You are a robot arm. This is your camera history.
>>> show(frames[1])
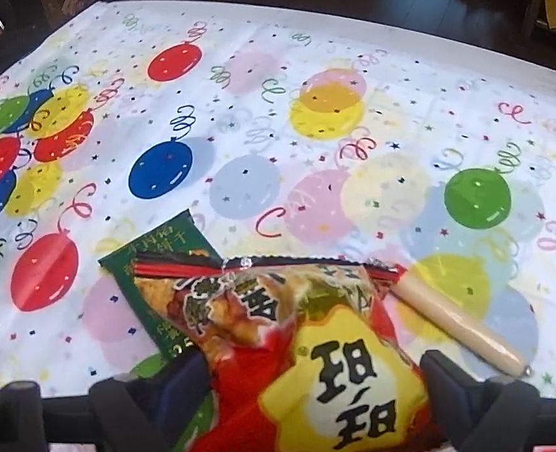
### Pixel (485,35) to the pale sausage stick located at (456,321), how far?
approx 178.2 centimetres

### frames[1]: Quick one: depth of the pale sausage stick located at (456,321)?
19.5 centimetres or so.

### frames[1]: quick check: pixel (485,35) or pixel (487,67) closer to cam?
Going with pixel (487,67).

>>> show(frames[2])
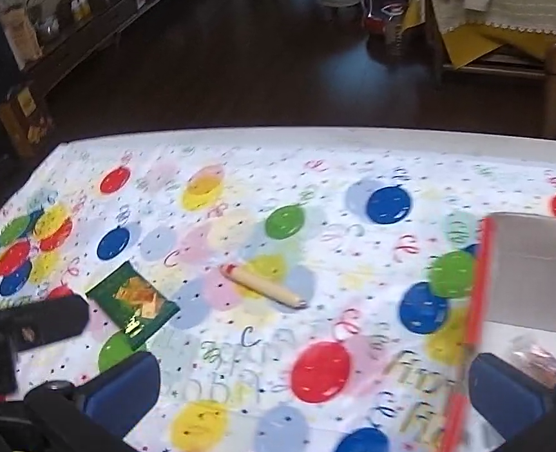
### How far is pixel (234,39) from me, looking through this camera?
Depth: 269.4 centimetres.

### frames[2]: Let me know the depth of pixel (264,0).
Pixel (264,0) sits about 313.7 centimetres away.

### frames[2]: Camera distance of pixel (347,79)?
Depth: 211.6 centimetres.

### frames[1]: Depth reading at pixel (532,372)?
Approximately 18.3 centimetres.

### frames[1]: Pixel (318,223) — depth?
Roughly 24.1 centimetres from the viewpoint.

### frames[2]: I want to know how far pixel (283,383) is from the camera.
Close to 33.3 centimetres.

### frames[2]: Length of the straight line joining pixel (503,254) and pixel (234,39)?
Around 269.0 centimetres.

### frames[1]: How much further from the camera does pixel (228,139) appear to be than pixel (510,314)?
Estimated 8.2 centimetres.

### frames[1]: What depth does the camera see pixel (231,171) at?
It's 26.8 centimetres away.

